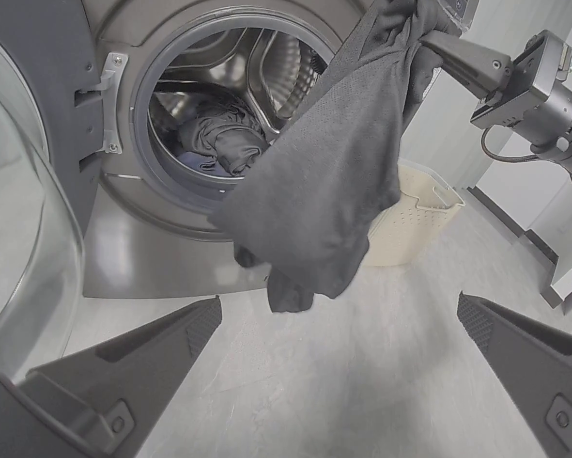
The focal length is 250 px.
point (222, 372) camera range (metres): 0.54
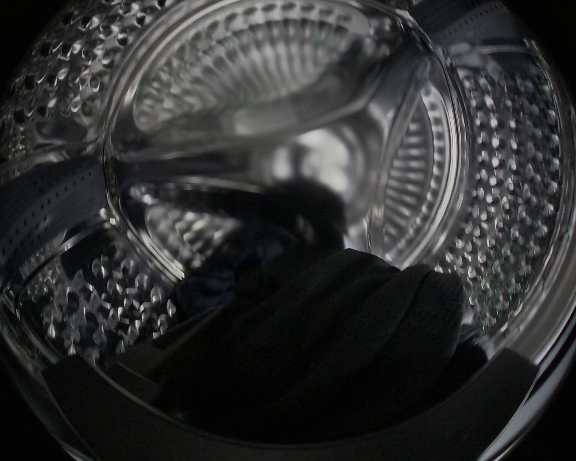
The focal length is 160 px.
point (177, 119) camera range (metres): 0.11
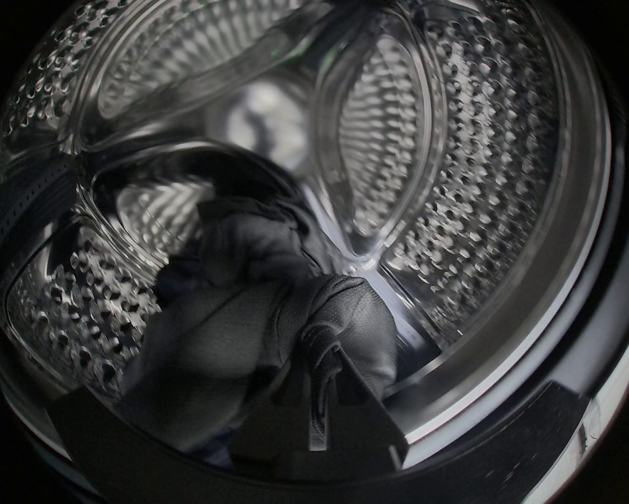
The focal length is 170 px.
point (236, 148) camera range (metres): 0.14
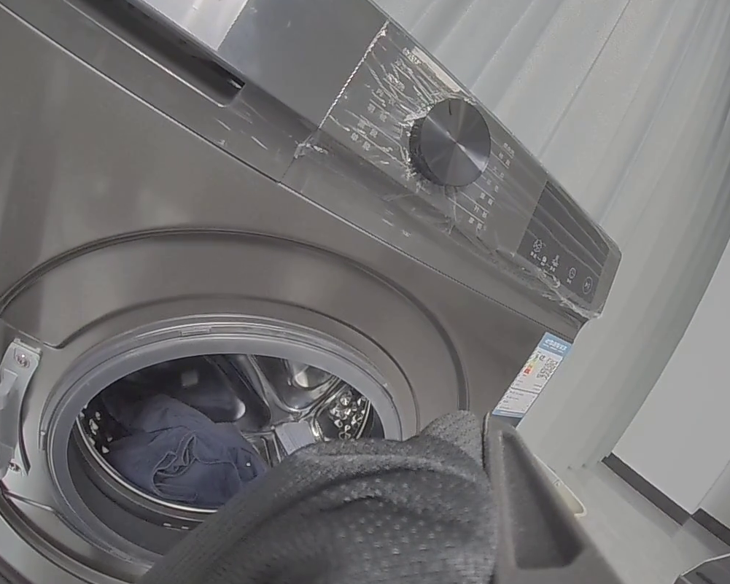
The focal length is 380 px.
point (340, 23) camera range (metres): 0.19
